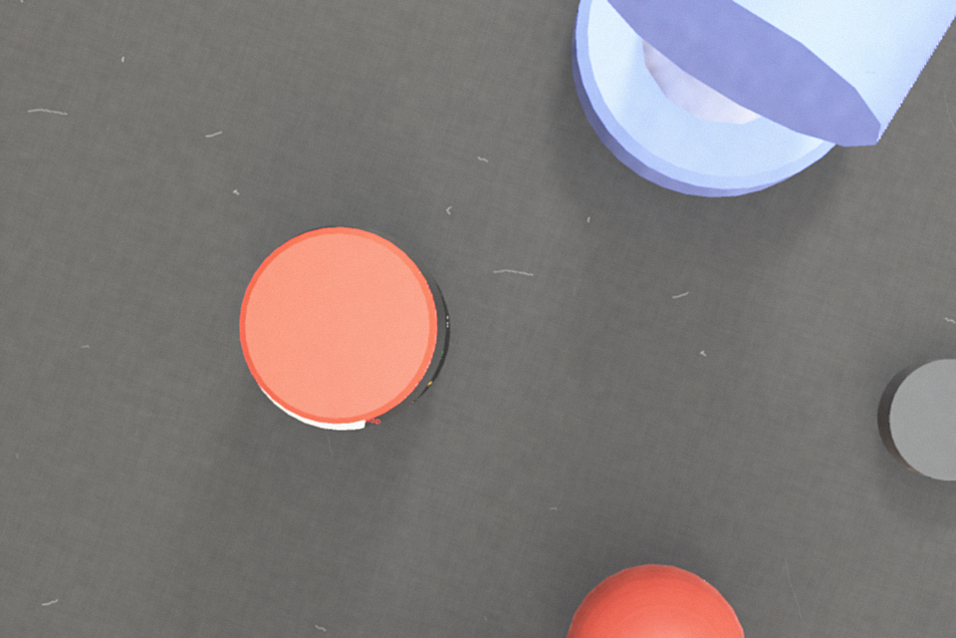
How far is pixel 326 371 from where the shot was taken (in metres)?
0.45

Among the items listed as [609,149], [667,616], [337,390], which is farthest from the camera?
[609,149]

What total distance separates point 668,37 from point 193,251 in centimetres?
23.3

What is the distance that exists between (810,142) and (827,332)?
7.7cm

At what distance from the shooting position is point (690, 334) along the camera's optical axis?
0.55 metres

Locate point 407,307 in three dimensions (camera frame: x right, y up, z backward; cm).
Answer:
(-2.2, 0.4, -44.9)

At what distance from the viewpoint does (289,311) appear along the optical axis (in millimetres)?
449

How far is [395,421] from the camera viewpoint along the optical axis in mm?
548

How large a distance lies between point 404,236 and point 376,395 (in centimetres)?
11.5

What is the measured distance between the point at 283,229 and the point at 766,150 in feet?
0.60

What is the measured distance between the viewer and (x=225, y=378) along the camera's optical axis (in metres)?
0.55

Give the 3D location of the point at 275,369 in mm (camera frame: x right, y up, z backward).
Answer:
(-63, -16, -449)

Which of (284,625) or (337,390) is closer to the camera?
(337,390)

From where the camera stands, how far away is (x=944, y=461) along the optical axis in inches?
20.89

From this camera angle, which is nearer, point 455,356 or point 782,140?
point 782,140

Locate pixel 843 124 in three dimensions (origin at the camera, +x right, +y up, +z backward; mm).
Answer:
(93, 50, -368)

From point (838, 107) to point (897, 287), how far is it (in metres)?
0.21

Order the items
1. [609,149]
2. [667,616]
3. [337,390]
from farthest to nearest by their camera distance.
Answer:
[609,149], [667,616], [337,390]

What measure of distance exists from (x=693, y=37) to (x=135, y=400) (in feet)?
0.90

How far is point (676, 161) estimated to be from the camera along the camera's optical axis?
515mm

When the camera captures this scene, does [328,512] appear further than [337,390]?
Yes

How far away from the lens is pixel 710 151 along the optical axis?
0.52 meters

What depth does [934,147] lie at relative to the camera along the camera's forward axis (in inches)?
21.67
